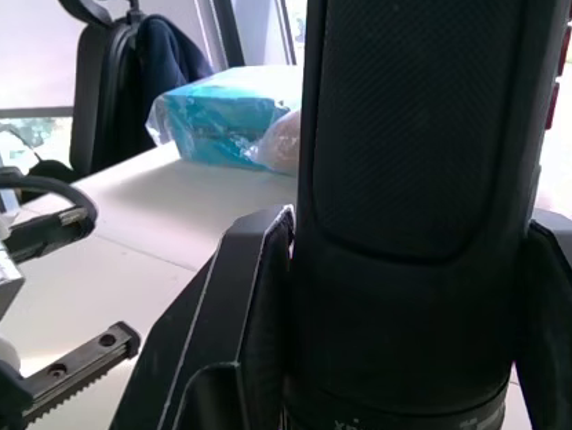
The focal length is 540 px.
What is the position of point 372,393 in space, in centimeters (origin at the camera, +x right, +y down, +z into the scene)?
(1.3, 2.6, 7.9)

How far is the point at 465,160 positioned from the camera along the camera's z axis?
0.215 feet

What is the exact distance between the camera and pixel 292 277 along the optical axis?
8.3 centimetres

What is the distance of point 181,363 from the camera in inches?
2.45

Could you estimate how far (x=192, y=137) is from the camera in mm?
666

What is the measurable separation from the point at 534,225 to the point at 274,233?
38 millimetres

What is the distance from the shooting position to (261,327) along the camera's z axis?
2.76 inches

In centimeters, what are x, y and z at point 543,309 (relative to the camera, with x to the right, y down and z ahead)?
(3.5, 1.3, 7.0)

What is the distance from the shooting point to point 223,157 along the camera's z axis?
2.086 ft

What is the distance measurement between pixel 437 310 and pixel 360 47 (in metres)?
0.036

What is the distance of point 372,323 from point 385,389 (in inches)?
0.43

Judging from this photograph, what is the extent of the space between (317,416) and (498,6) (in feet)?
0.211

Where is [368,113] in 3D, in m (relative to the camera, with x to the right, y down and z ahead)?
(0.011, -0.013, 0.068)

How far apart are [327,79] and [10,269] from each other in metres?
0.121

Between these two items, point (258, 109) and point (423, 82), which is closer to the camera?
point (423, 82)

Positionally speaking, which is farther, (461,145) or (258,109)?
(258,109)

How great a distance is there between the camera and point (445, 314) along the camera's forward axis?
0.238 feet

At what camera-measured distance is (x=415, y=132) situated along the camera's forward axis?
66mm

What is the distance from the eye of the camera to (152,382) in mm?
61

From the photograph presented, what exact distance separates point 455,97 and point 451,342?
34mm
